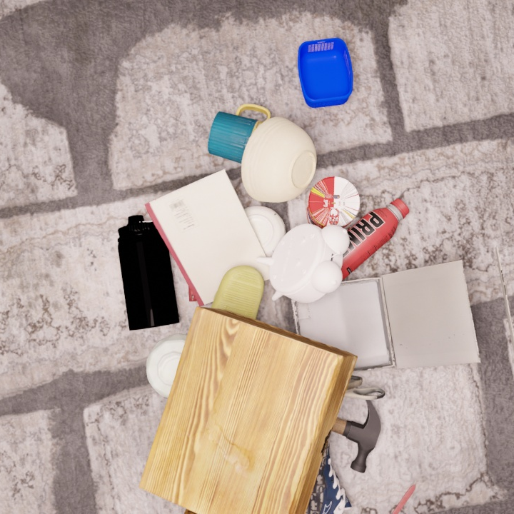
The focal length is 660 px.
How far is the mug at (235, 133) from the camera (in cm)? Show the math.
Edge pixels: (251, 103), (217, 156)
Actual size across the view ~ 11.3 cm
Size in pixels = sqrt((251 - 217)**2 + (156 - 103)**2) = 63 px
Distance from the camera = focal length * actual size / size in pixels = 660 * 11.3 / 63 = 118.4 cm
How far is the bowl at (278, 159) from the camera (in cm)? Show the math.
Edge pixels: (277, 116), (277, 203)
Actual size across the view ~ 14.8 cm
Size in pixels = 203 - 116 = 87 px
Distance from the camera = focal length * actual size / size in pixels = 660 * 14.8 / 87 = 112.3 cm
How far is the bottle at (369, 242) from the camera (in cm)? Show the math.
Edge pixels: (341, 267), (408, 207)
Actual size across the view ~ 16.0 cm
Size in pixels = sqrt((408 - 341)**2 + (267 - 207)**2) = 90 px
Distance from the camera = focal length * actual size / size in pixels = 660 * 16.0 / 90 = 117.3 cm
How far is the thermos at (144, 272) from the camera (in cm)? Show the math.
Edge pixels: (139, 215), (154, 327)
Actual size across the view ~ 19.7 cm
Size in pixels = sqrt((154 - 139)**2 + (327 - 215)**2) = 113 px
Distance from the camera = focal length * actual size / size in pixels = 660 * 19.7 / 113 = 115.1 cm
